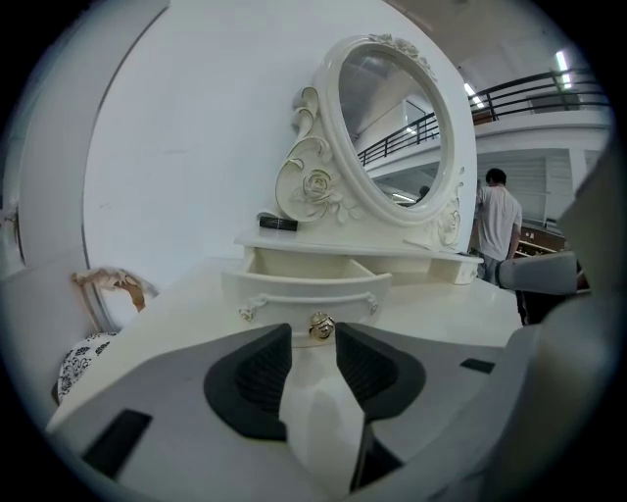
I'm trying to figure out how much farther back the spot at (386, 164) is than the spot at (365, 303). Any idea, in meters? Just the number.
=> 3.351
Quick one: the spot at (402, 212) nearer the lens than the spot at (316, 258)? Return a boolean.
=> False
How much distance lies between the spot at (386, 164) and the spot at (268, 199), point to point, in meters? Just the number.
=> 4.407
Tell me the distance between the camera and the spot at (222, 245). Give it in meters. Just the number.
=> 0.308
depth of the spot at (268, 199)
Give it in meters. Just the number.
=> 0.303
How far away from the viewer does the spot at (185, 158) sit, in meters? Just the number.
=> 0.239
